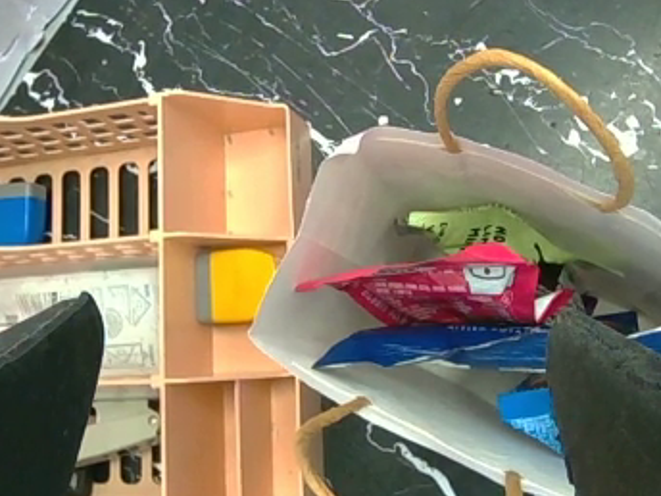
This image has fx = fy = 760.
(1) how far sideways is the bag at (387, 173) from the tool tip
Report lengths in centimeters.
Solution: Right 2.4 centimeters.
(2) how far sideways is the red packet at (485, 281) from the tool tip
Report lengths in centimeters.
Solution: Right 6.1 centimeters.
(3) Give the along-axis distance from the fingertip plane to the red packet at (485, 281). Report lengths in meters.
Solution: 0.087 meters.
